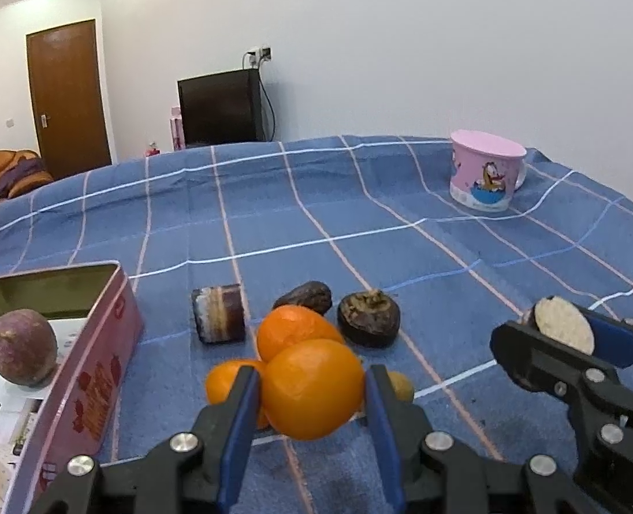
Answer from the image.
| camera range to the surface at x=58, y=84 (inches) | 113.1 |
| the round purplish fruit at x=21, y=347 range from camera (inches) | 5.8 |
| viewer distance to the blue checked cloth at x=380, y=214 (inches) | 14.9 |
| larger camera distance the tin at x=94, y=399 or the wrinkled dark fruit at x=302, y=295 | wrinkled dark fruit |
